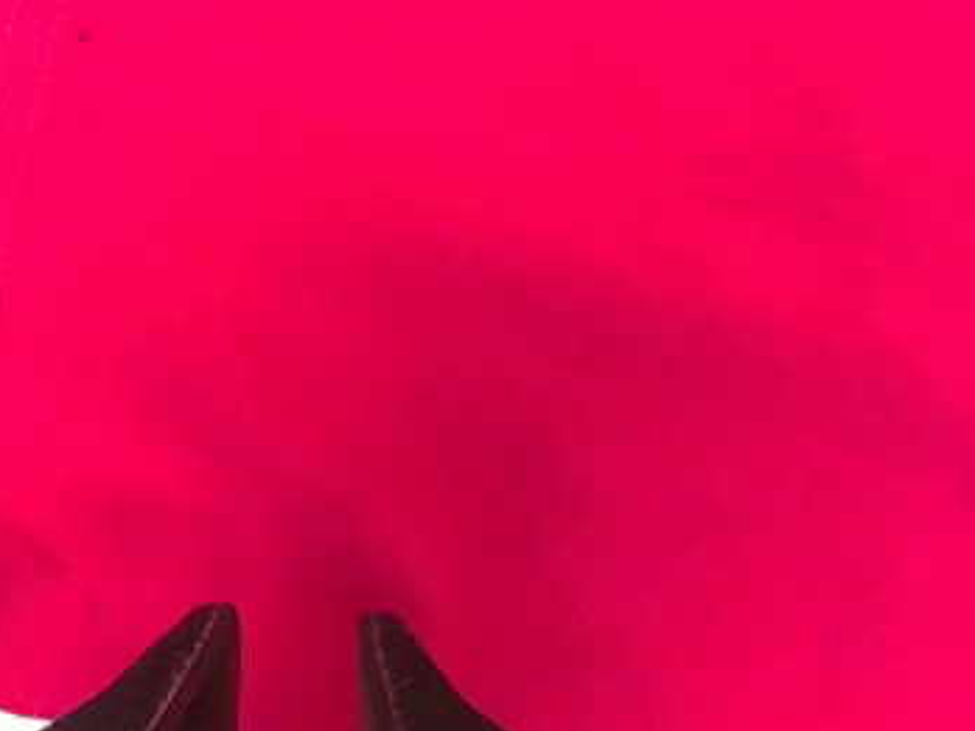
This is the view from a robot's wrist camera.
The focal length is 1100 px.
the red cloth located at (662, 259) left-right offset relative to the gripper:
0.05 m right.
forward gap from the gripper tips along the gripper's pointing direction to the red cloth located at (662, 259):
0.05 m.
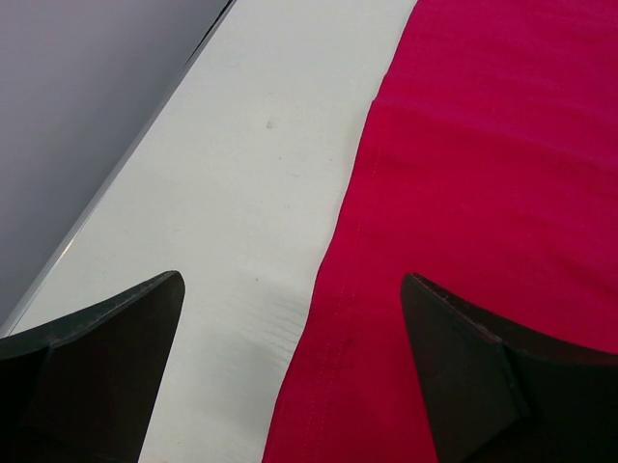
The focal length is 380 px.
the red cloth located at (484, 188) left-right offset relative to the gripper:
0.11 m right.
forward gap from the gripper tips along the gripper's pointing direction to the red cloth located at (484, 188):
0.08 m.
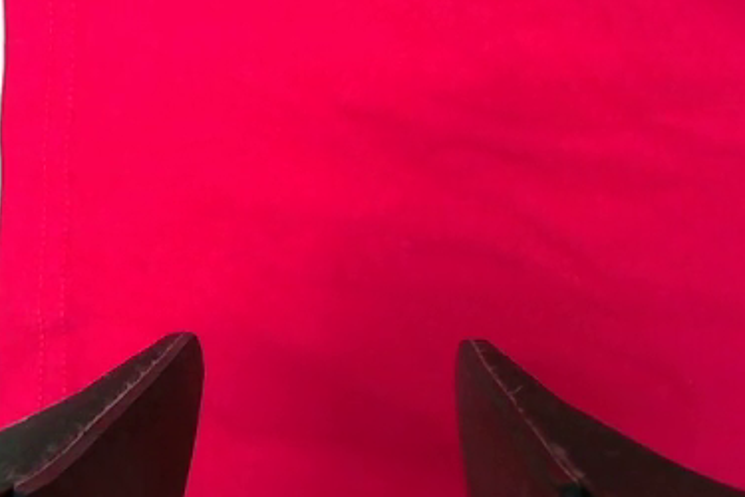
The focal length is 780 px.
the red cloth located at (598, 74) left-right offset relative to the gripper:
0.07 m right.
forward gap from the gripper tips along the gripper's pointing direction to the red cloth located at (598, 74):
0.09 m.
